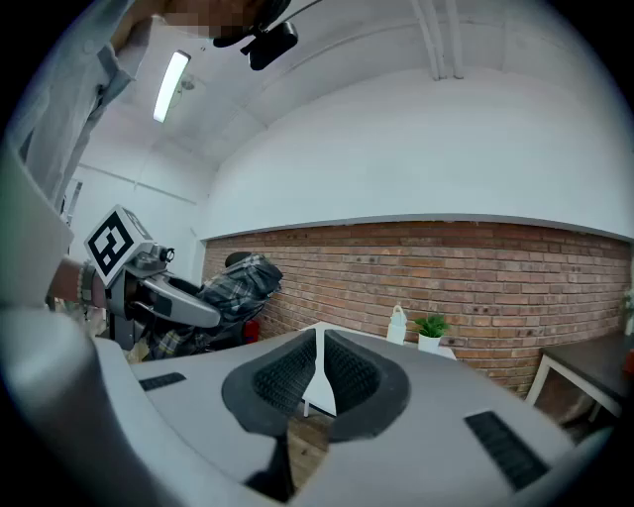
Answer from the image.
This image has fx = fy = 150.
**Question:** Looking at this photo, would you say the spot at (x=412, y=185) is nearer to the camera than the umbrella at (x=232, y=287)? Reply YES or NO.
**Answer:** NO.

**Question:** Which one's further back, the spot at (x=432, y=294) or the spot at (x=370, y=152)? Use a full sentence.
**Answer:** Of the spot at (x=432, y=294) and the spot at (x=370, y=152), the camera is farther from the spot at (x=370, y=152).

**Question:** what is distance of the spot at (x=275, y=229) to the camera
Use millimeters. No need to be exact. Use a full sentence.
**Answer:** Looking through the camera, the spot at (x=275, y=229) is about 1420 millimetres away.

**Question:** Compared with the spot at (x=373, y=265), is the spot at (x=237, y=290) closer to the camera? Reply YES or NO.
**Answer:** YES.

